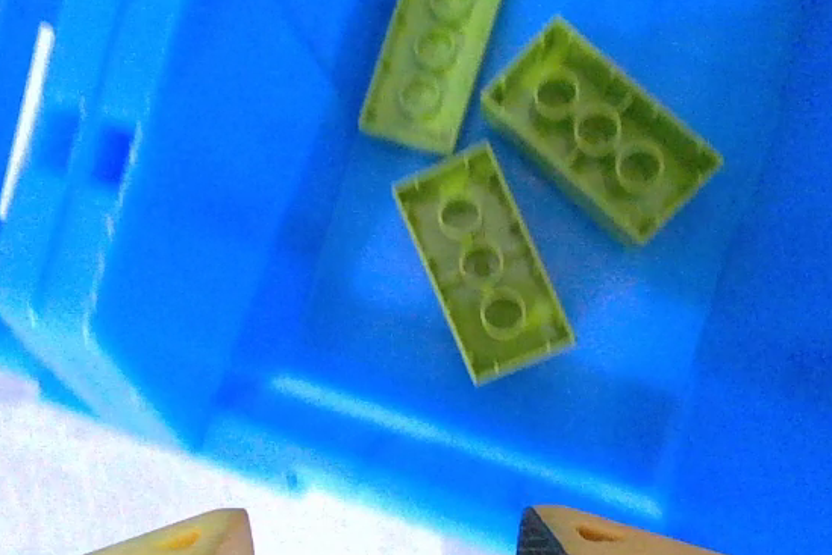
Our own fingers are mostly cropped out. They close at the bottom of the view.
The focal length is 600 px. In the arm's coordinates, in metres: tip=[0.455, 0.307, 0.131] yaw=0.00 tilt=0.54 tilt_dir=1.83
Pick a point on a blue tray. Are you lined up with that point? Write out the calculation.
Blue tray: at (203, 276)
Spot straight below the gripper: (422, 462)
Gap right in the image ≈ -0.046 m
Gap up in the image ≈ 0.046 m
Image right, in the arm's axes = (cos(yaw), sin(yaw)) = (cos(0.00), sin(0.00)) = (1.000, 0.000)
Image up, in the arm's axes = (-sin(yaw), cos(yaw)) = (0.000, 1.000)
Move = gap right × image right + gap up × image up = -0.046 × (1.000, 0.000) + 0.046 × (0.000, 1.000) = (-0.046, 0.046) m
Target = tip + move = (0.455, 0.307) + (-0.046, 0.046) = (0.409, 0.353) m
Length of the move = √((-0.046)² + 0.046²) = 0.065 m
Lined up (within 0.02 m)? 0.065 ≥ 0.02, so no
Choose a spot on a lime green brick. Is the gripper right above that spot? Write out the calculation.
Lime green brick: at (493, 287)
Spot straight below the gripper: (422, 462)
Gap right in the image ≈ 0.020 m
Gap up in the image ≈ 0.048 m
Image right, in the arm's axes = (cos(yaw), sin(yaw)) = (cos(0.00), sin(0.00)) = (1.000, 0.000)
Image up, in the arm's axes = (-sin(yaw), cos(yaw)) = (0.000, 1.000)
Move = gap right × image right + gap up × image up = 0.020 × (1.000, 0.000) + 0.048 × (0.000, 1.000) = (0.020, 0.048) m
Target = tip + move = (0.455, 0.307) + (0.020, 0.048) = (0.475, 0.355) m
Length of the move = √(0.020² + 0.048²) = 0.052 m
Lined up (within 0.02 m)? 0.052 ≥ 0.02, so no
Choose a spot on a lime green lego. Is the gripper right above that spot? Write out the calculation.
Lime green lego: at (628, 161)
Spot straight below the gripper: (422, 462)
Gap right in the image ≈ 0.060 m
Gap up in the image ≈ 0.085 m
Image right, in the arm's axes = (cos(yaw), sin(yaw)) = (cos(0.00), sin(0.00)) = (1.000, 0.000)
Image up, in the arm's axes = (-sin(yaw), cos(yaw)) = (0.000, 1.000)
Move = gap right × image right + gap up × image up = 0.060 × (1.000, 0.000) + 0.085 × (0.000, 1.000) = (0.060, 0.085) m
Target = tip + move = (0.455, 0.307) + (0.060, 0.085) = (0.515, 0.392) m
Length of the move = √(0.060² + 0.085²) = 0.104 m
Lined up (within 0.02 m)? 0.104 ≥ 0.02, so no
